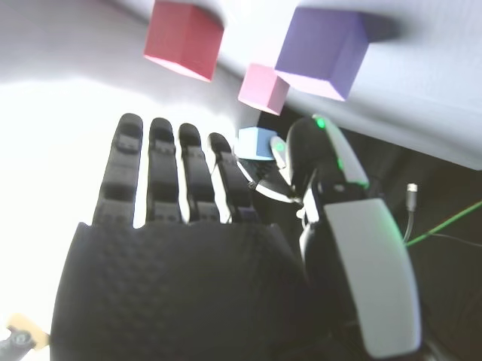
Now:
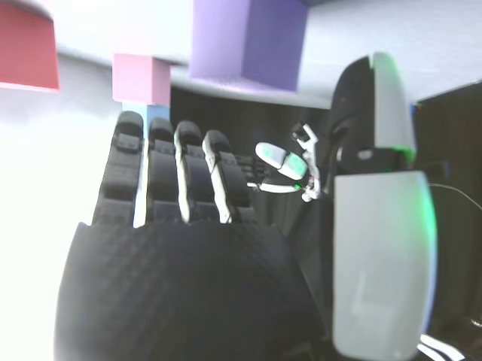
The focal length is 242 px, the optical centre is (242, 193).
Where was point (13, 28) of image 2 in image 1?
[201, 29]
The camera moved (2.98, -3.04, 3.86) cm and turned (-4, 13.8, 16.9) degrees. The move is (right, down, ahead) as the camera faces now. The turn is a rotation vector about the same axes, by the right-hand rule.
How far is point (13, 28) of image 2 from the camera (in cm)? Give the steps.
Match in image 1: (201, 29)
Lens distortion: too large to triangulate
Estimated depth ~ 17.2 cm
